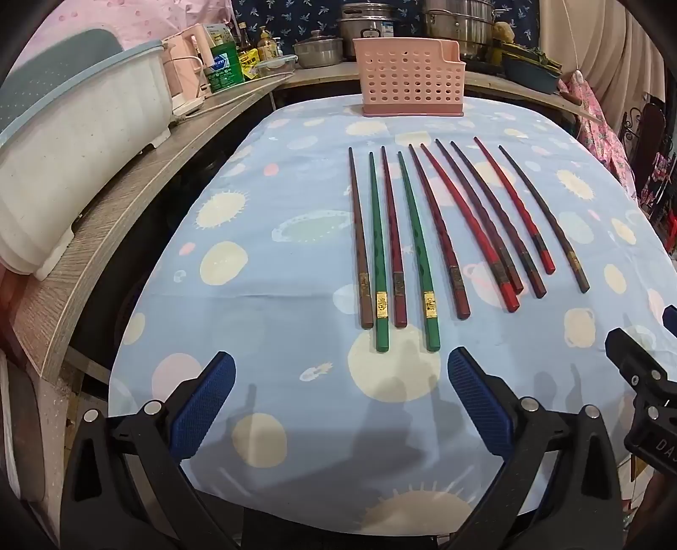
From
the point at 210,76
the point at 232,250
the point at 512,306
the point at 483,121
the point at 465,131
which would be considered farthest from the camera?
the point at 210,76

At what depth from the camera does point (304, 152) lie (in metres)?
0.321

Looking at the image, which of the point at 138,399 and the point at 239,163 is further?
the point at 239,163

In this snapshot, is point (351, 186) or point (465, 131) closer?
point (351, 186)

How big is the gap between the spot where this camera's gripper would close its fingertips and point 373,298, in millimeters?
53

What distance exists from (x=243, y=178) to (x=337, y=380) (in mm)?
272

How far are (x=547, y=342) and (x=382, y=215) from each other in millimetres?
170

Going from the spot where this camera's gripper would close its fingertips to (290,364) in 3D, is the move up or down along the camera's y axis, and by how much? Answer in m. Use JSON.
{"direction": "down", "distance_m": 0.021}

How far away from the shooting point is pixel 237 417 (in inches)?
5.21

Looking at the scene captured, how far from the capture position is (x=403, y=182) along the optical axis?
24.9 centimetres

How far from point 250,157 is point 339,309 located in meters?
0.289

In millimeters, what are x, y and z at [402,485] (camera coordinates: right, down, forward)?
(33, 110, 99)

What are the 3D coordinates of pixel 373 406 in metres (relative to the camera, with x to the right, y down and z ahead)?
(0.019, 0.073, 0.131)

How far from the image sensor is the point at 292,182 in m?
0.277

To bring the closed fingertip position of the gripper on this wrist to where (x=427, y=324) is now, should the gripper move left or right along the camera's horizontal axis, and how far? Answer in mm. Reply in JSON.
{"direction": "right", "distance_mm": 55}

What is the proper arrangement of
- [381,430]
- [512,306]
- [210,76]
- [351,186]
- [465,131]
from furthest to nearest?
[210,76]
[465,131]
[351,186]
[512,306]
[381,430]

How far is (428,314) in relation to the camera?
0.513 feet

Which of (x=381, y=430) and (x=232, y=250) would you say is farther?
(x=232, y=250)

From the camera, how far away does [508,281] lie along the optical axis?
6.28 inches

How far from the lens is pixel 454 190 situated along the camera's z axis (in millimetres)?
228

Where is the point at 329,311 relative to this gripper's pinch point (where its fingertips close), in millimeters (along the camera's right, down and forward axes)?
(-6, -10, 42)

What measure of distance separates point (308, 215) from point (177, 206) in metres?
0.503

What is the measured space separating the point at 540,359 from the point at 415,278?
0.107m

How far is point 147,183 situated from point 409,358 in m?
0.305

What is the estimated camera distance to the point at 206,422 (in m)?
0.077

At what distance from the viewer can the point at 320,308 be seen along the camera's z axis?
0.174 meters

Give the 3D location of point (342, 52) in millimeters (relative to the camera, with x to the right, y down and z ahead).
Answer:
(13, -849, 725)
